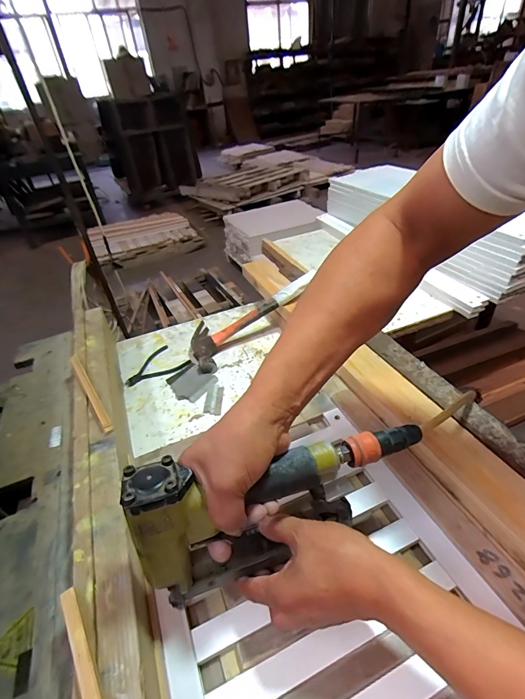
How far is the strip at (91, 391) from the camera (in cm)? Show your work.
Opposite edges: (72, 355), (109, 433)
Real size across the view ≈ 12.1 cm
Size in the image = √((109 - 72)² + (433 - 355)²) = 86 px
Focal length ≈ 350 px
Distance from the camera = focal length · real size / size in the image = 350 · 12.1 / 86 = 49.2 cm
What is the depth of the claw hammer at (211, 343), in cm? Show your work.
Opposite edges: (200, 371), (314, 270)
Real size across the view ≈ 29.6 cm
Size in the image = √((314 - 200)² + (371 - 270)²) = 152 px
Distance from the camera = focal length · real size / size in the image = 350 · 29.6 / 152 = 68.2 cm
